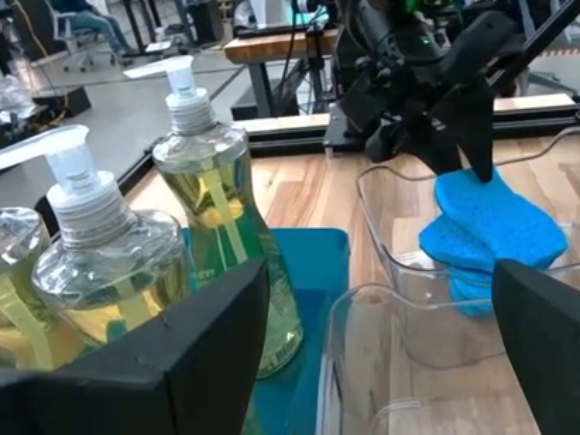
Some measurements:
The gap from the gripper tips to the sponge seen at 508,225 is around 12.1 inches.
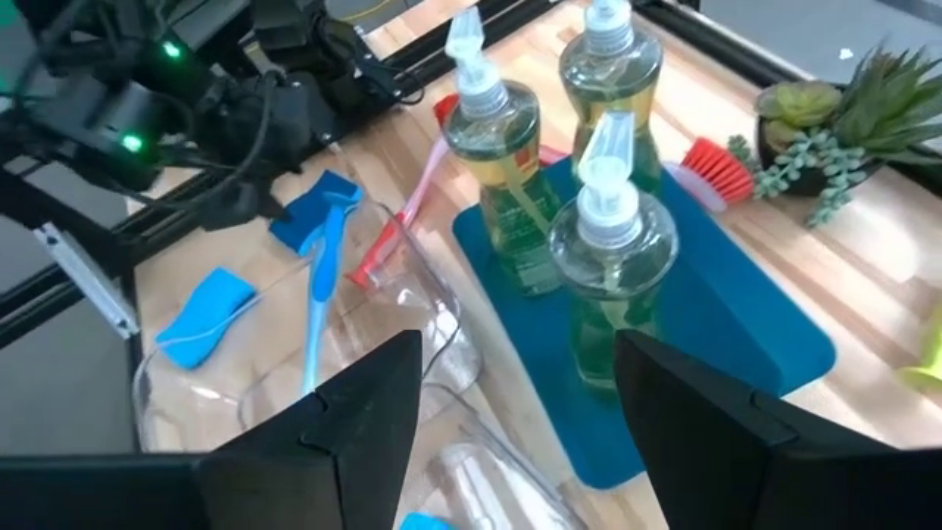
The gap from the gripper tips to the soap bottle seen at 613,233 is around 4.6 inches.
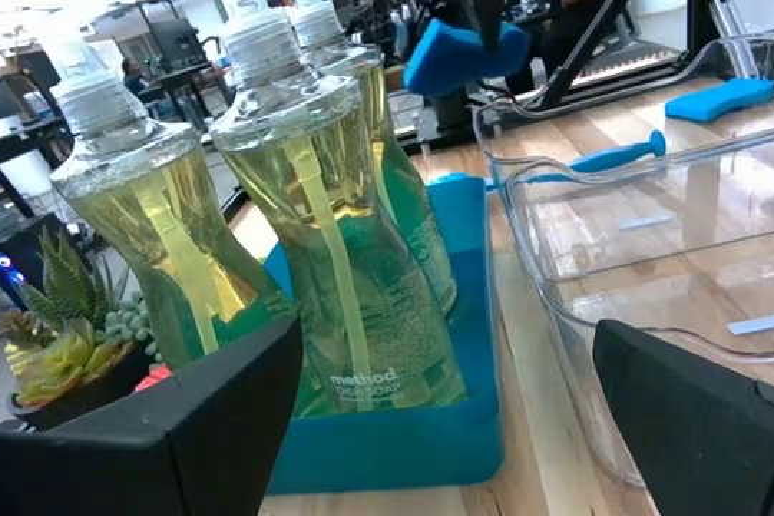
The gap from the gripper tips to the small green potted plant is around 13.5 inches.
